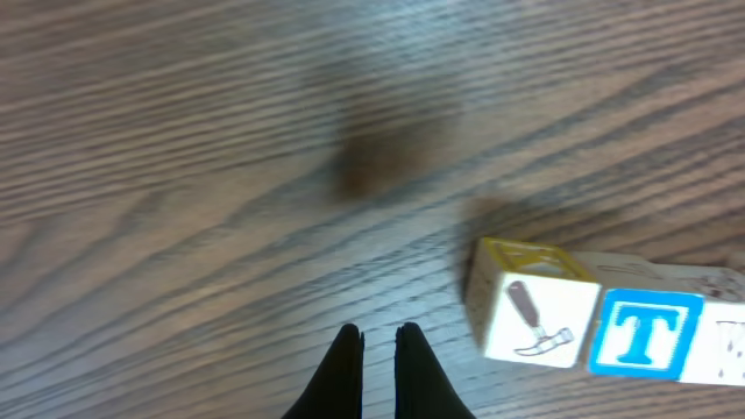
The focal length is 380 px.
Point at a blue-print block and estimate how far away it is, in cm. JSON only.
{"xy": [645, 333], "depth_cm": 11.3}
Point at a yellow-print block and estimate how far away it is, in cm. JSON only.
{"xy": [524, 257], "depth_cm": 12.2}
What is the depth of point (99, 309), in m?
0.149
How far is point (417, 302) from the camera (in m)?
0.145
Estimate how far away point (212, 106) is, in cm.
12.6
